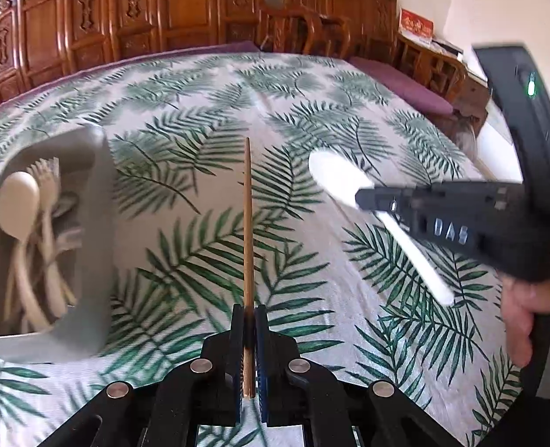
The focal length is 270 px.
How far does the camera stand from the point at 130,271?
0.579 feet

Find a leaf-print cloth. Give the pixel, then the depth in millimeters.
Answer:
(206, 92), 389 millimeters

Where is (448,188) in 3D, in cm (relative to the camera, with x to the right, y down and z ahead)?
(12.8, -2.8, 16.8)

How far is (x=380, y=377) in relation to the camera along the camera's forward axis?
152mm

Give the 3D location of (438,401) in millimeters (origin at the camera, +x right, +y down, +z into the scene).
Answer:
(126, 126, 140)

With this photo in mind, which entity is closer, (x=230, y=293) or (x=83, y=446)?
(x=83, y=446)

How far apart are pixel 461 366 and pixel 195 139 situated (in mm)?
350

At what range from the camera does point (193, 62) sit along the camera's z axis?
507mm

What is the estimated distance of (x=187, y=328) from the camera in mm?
158

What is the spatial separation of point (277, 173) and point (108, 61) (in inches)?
46.52

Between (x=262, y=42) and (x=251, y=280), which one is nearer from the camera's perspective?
(x=251, y=280)

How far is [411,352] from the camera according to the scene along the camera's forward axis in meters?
0.165

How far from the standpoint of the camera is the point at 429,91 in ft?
3.328

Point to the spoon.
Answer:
(337,178)

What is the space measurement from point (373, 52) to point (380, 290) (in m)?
1.547

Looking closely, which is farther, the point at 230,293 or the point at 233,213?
the point at 233,213

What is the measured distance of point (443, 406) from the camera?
13.7 cm

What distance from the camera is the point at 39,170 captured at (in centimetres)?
17.4

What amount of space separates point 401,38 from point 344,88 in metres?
1.215

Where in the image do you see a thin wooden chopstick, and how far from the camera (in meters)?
(248, 219), 0.165 meters

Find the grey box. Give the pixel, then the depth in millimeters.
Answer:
(83, 255), 122 millimeters
